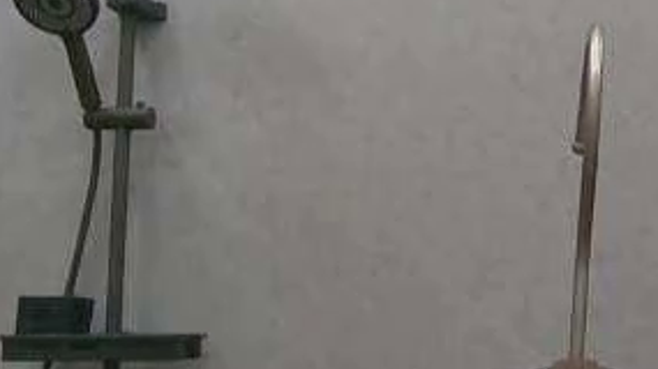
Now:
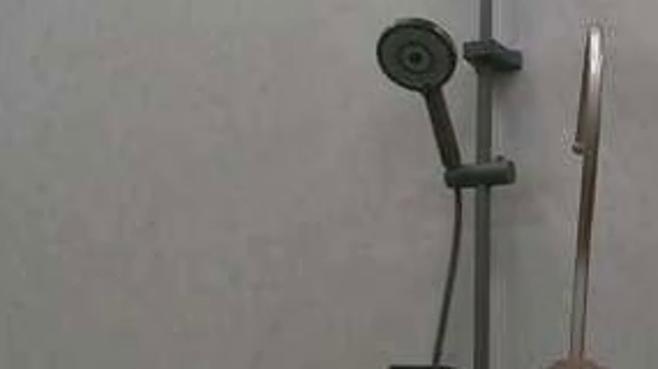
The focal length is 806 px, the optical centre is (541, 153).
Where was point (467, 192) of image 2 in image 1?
[107, 134]
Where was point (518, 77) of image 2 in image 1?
[162, 28]
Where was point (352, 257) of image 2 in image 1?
out of view
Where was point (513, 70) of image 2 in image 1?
[158, 21]
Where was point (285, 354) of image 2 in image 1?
out of view
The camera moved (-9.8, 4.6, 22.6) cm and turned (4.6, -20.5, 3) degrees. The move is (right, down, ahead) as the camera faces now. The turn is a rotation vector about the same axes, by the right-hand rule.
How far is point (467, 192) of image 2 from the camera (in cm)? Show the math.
Match in image 1: (107, 134)
Lens distortion: too large to triangulate
Depth by eye ≈ 128.3 cm
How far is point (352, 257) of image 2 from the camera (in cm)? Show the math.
Match in image 1: out of view, so can't triangulate
Depth by eye ≈ 134.5 cm
